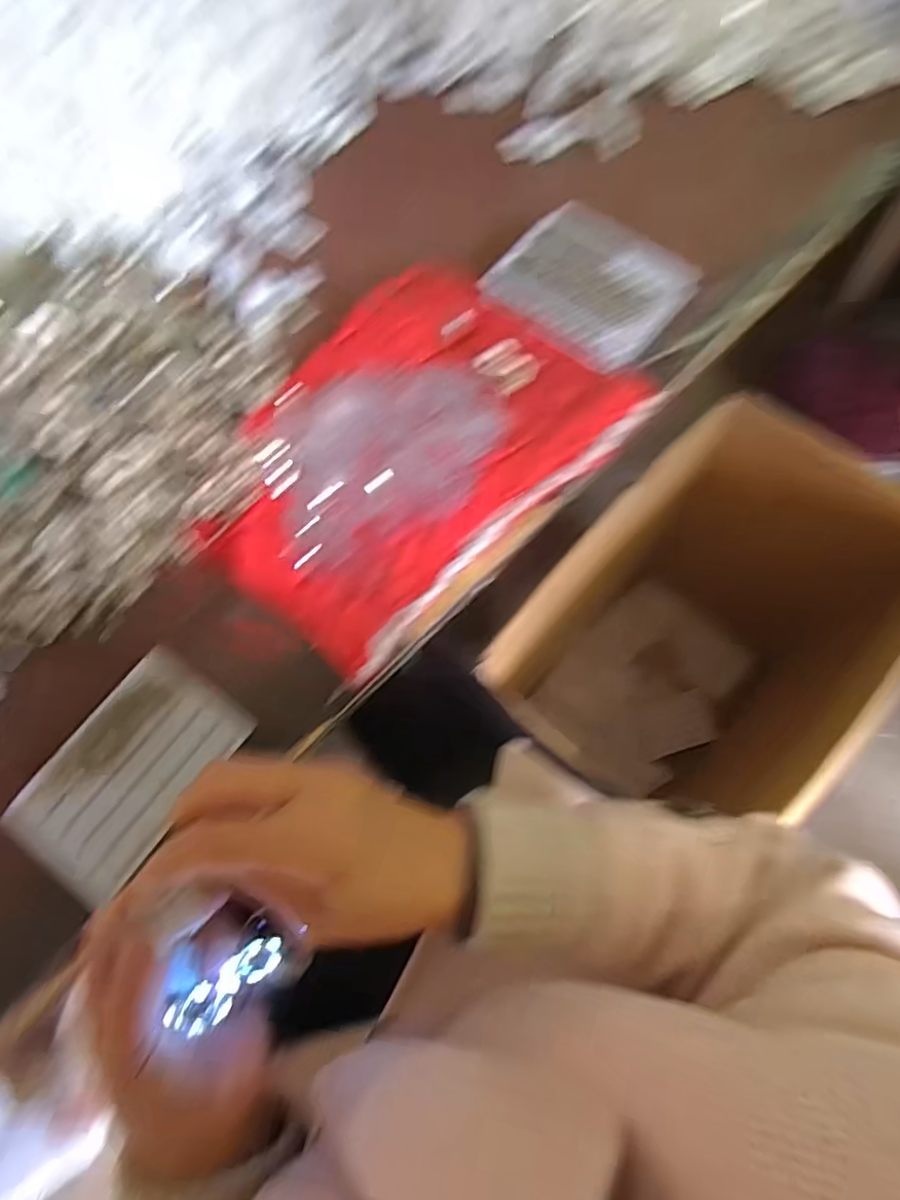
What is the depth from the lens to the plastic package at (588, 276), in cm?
47.2
